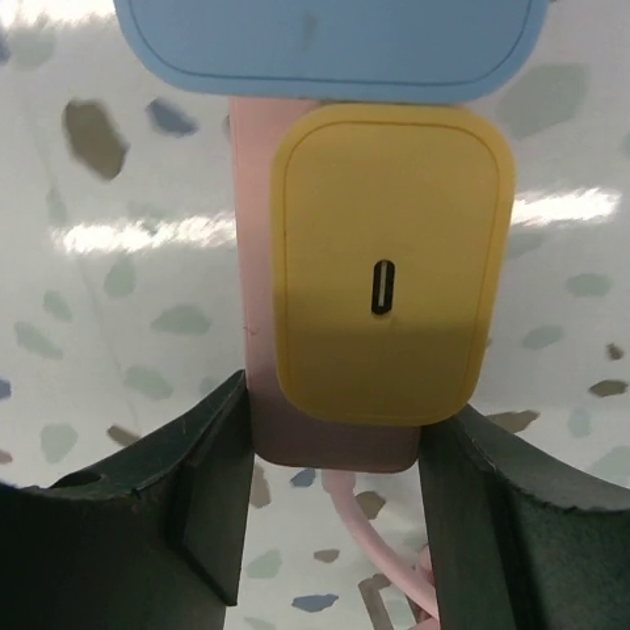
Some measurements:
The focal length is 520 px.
Jaw opening for the yellow charger at pixel (393, 196)?

approximately 3.8 cm

what length is the yellow charger at pixel (393, 196)

approximately 5.8 cm

Tell me how far into the scene the yellow charger at pixel (393, 196) sits, measured from the camera.

approximately 8.2 cm

